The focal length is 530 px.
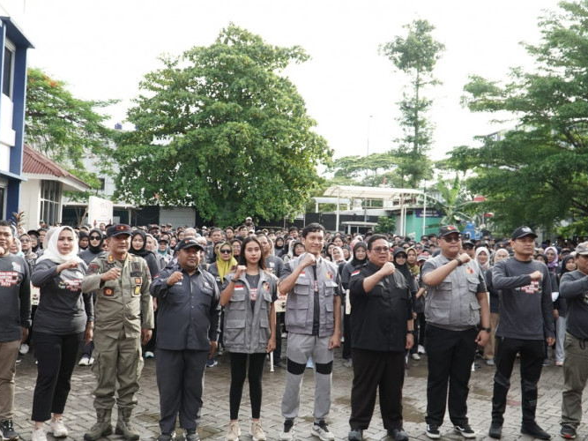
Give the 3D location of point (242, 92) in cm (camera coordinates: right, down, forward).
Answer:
(-247, -618, 2573)

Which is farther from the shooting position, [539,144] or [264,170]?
[264,170]

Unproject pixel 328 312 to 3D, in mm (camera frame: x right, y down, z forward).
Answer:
(350, 939, 5453)

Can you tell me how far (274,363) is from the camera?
847cm

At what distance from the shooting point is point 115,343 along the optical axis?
16.8 ft

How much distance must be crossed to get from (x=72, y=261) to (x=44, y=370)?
103 cm

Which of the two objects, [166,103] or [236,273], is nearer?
[236,273]

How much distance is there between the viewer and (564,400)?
5620 mm

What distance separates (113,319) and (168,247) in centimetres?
593

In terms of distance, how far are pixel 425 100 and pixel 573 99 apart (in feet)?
72.3

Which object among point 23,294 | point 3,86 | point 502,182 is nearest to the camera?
point 23,294

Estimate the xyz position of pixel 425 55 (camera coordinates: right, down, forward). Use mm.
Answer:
(9519, -11984, 38839)

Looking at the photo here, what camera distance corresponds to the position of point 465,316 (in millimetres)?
5379

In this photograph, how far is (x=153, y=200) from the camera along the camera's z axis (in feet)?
89.1

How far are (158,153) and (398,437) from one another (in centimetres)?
2103

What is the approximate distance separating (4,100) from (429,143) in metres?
31.0

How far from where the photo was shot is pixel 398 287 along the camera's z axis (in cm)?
538

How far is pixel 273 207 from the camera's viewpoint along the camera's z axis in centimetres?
2602

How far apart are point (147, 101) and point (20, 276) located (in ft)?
72.4

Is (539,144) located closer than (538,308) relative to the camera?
No

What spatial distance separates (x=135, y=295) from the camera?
526 centimetres

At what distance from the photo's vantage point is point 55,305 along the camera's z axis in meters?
4.99

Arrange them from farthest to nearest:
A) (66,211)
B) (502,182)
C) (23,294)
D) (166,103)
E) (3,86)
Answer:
(66,211) > (166,103) > (502,182) > (3,86) > (23,294)
